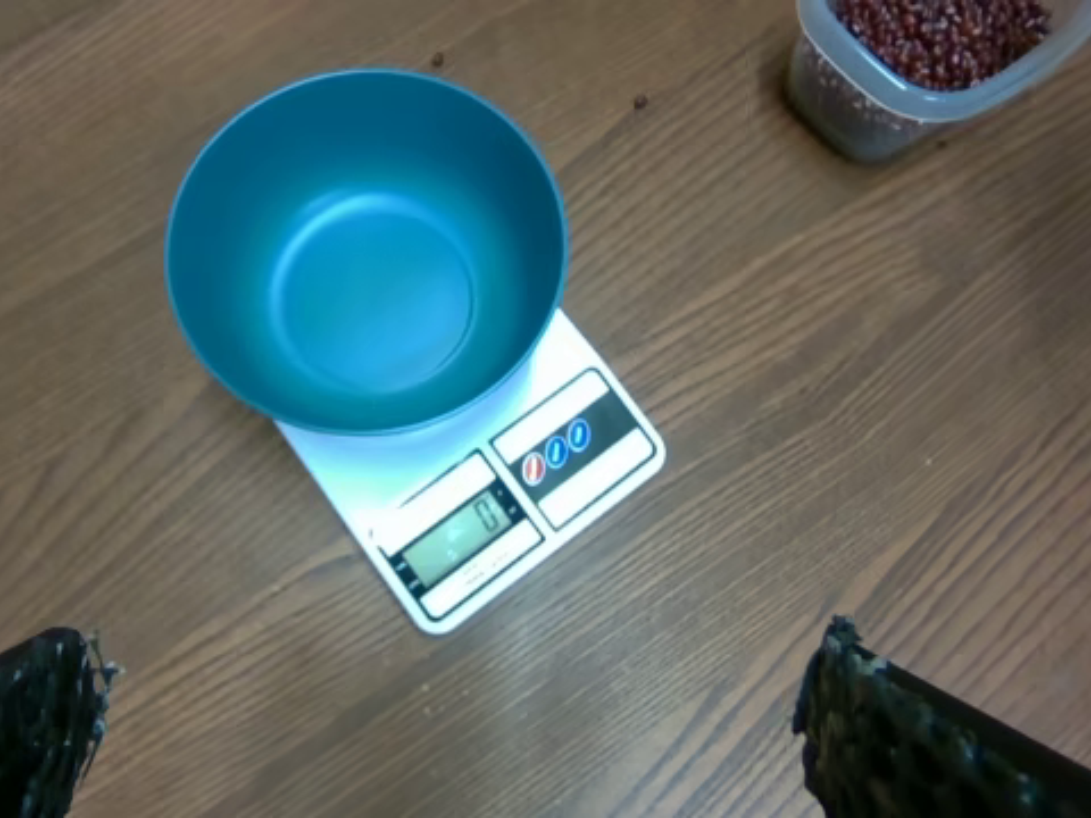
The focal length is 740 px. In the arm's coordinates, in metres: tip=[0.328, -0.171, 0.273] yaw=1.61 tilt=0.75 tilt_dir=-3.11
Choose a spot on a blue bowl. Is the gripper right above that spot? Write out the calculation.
Blue bowl: pixel (367, 230)
Spot straight below the gripper: (448, 646)
Gap right in the image ≈ -0.044 m
Gap up in the image ≈ 0.201 m
Image right, in the arm's axes = (cos(yaw), sin(yaw)) = (cos(1.61), sin(1.61)) = (-0.039, 0.999)
Image up, in the arm's axes = (-sin(yaw), cos(yaw)) = (-0.999, -0.039)
Move = gap right × image right + gap up × image up = -0.044 × (-0.039, 0.999) + 0.201 × (-0.999, -0.039) = (-0.199, -0.052) m
Goal = tip + move = (0.328, -0.171) + (-0.199, -0.052) = (0.129, -0.223) m
Distance to move = √((-0.199)² + (-0.052)²) = 0.206 m
Lined up (within 0.02 m)? 0.206 ≥ 0.02, so no
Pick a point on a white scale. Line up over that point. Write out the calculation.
White scale: pixel (462, 496)
Spot straight below the gripper: (448, 646)
Gap right in the image ≈ 0.006 m
Gap up in the image ≈ 0.071 m
Image right, in the arm's axes = (cos(yaw), sin(yaw)) = (cos(1.61), sin(1.61)) = (-0.039, 0.999)
Image up, in the arm's axes = (-sin(yaw), cos(yaw)) = (-0.999, -0.039)
Move = gap right × image right + gap up × image up = 0.006 × (-0.039, 0.999) + 0.071 × (-0.999, -0.039) = (-0.071, 0.003) m
Goal = tip + move = (0.328, -0.171) + (-0.071, 0.003) = (0.257, -0.168) m
Distance to move = √((-0.071)² + 0.003²) = 0.071 m
Lined up to begin with (within 0.02 m)? 0.071 ≥ 0.02, so no
